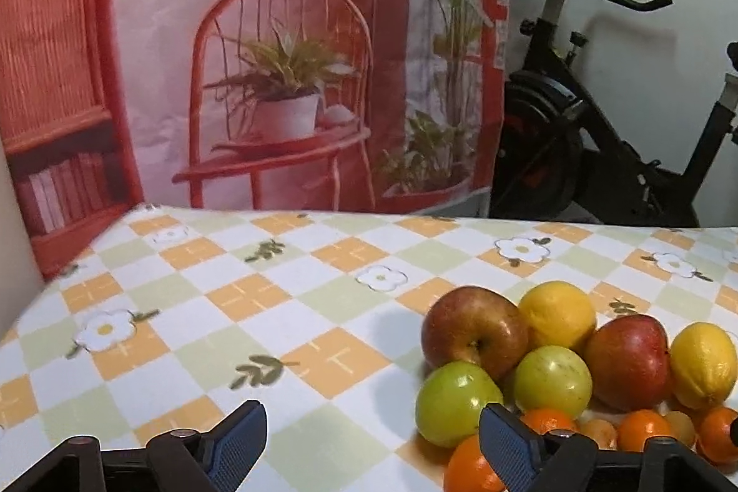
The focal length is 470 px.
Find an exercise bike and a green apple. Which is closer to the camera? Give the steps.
Exercise bike: pixel (599, 126), depth ≈ 115.7 cm
Green apple: pixel (459, 403), depth ≈ 23.4 cm
Depths: 23.4 < 115.7
Answer: green apple
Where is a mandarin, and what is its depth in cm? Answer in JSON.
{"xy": [471, 478], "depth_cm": 20.1}
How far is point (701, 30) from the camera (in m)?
0.967
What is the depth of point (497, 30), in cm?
111.5
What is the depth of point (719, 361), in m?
0.234
